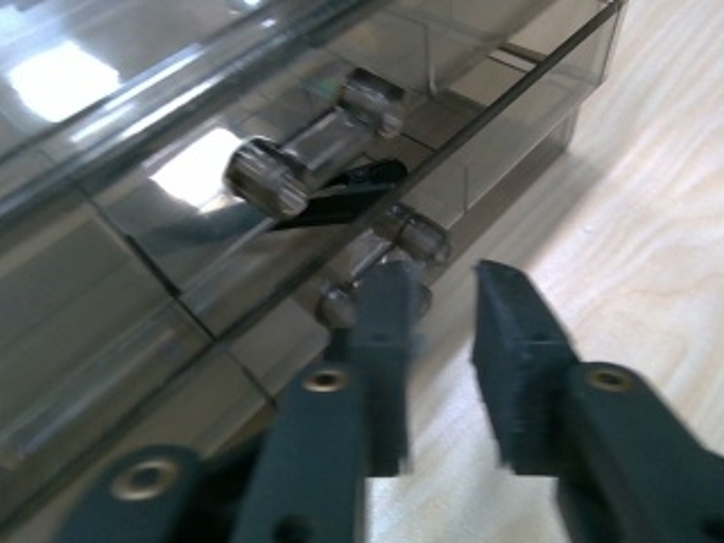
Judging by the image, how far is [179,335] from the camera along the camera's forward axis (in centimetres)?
9.7

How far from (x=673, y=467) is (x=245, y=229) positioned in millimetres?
76

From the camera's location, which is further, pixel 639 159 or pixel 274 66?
pixel 639 159

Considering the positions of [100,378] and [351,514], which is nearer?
[351,514]

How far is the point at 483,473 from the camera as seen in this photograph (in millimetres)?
131

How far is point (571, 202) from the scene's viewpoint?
0.180 m

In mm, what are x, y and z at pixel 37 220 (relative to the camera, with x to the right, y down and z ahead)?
(-43, -7, 67)

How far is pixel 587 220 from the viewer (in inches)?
6.87

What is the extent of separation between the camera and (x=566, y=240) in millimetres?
171

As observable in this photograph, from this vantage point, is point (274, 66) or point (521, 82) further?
point (521, 82)

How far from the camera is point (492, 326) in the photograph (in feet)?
0.288

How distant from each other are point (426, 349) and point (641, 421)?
9.6cm

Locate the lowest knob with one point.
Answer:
(338, 304)

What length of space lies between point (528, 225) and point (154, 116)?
139 mm

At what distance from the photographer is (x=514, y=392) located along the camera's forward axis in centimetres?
7.5

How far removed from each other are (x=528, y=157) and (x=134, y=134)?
15.0 centimetres

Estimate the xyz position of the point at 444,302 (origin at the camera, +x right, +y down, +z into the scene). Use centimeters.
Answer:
(2.8, 1.0, 16.3)

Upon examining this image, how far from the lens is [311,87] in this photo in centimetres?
8.7
